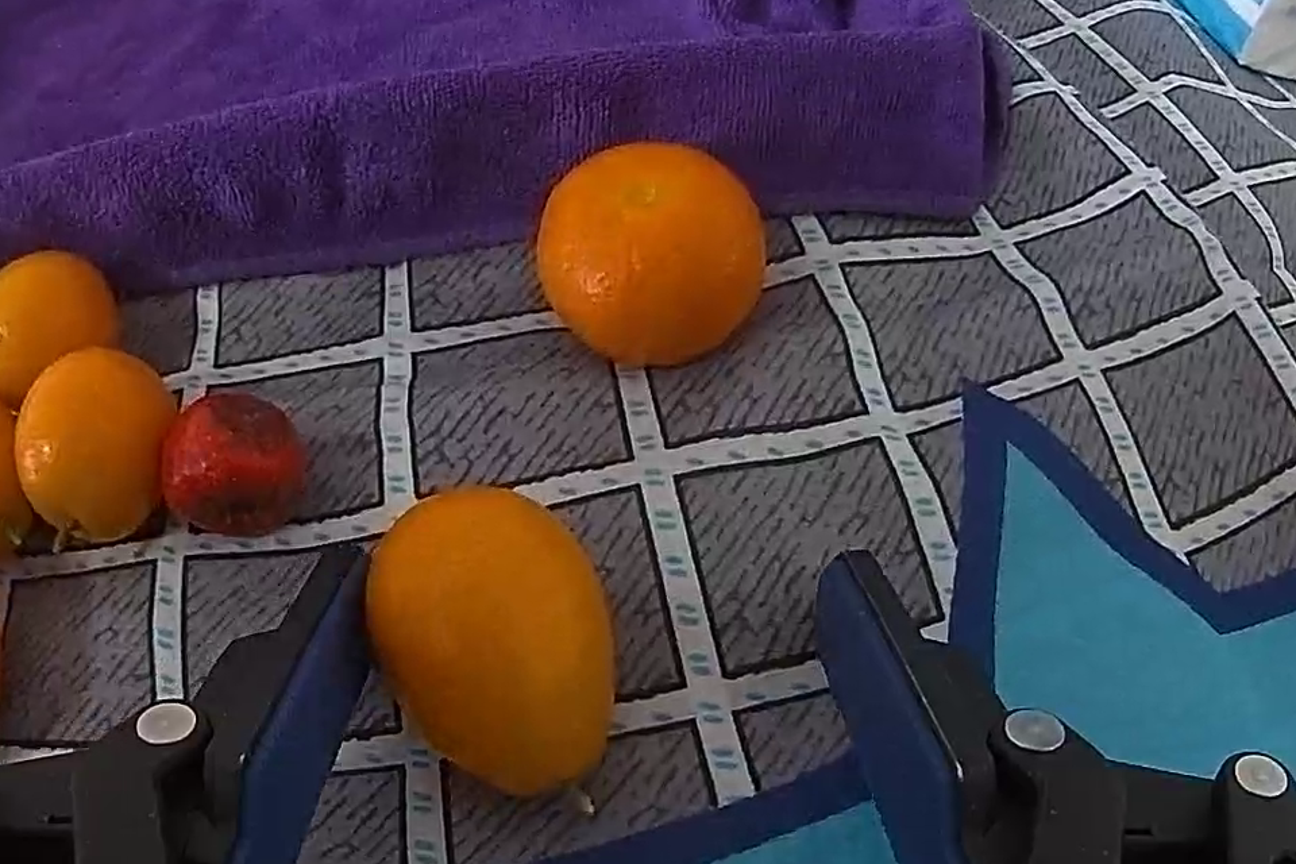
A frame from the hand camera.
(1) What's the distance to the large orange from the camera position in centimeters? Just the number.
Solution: 13.4
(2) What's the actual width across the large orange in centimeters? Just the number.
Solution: 4.0
